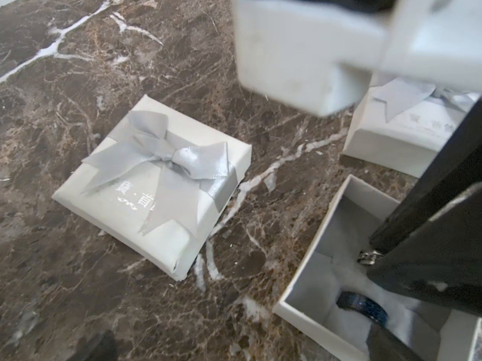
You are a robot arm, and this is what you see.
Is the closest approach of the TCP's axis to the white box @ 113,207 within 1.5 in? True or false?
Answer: false
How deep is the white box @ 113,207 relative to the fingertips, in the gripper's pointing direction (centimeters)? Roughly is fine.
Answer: 4 cm
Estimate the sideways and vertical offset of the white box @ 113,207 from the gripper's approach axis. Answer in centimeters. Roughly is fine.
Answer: left by 6 cm, up by 3 cm
